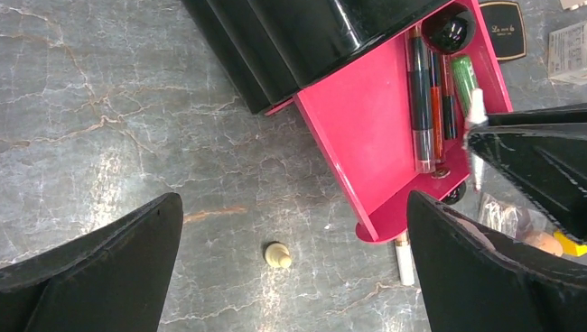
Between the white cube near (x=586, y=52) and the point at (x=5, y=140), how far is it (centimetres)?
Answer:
55.9
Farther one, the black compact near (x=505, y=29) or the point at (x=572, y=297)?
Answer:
black compact near (x=505, y=29)
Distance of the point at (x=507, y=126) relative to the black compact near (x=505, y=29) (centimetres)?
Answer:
25.8
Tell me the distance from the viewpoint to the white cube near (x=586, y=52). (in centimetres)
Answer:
41.6
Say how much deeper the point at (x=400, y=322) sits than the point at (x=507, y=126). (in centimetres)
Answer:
17.5
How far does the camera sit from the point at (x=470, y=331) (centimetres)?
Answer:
9.6
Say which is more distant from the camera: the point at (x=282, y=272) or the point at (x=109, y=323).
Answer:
point at (x=282, y=272)
